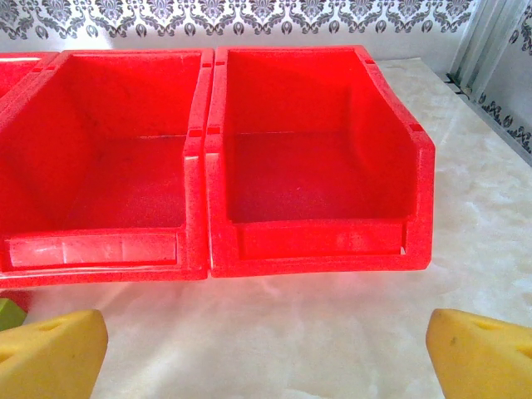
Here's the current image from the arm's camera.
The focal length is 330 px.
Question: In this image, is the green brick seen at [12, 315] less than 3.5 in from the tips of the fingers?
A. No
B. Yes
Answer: A

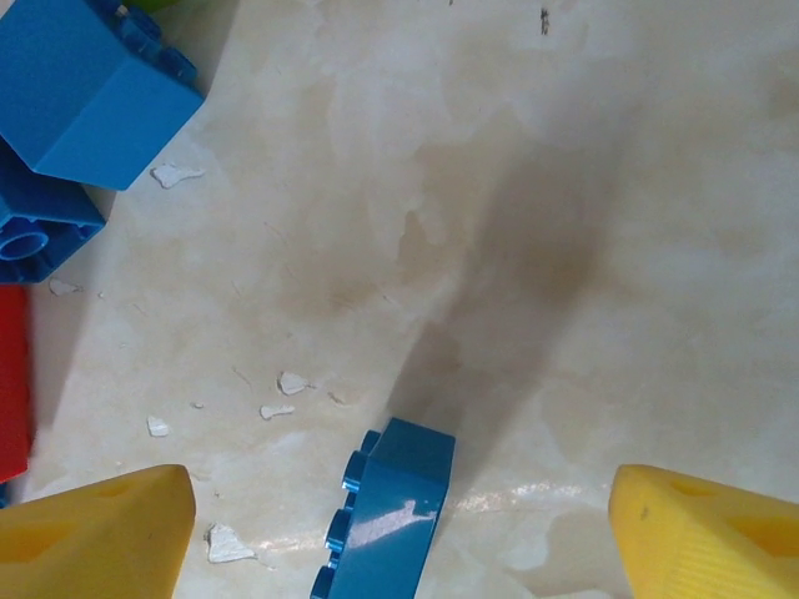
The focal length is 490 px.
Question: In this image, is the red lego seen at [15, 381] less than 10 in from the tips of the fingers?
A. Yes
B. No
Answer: A

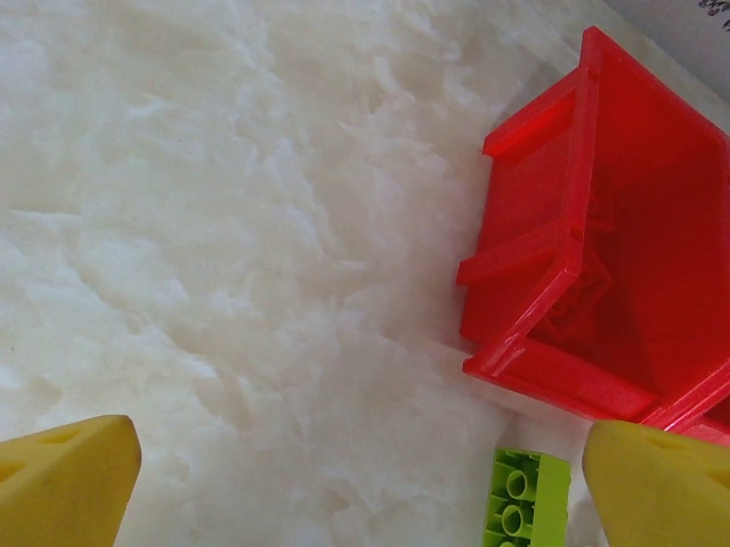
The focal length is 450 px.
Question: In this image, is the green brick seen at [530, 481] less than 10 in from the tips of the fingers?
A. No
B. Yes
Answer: B

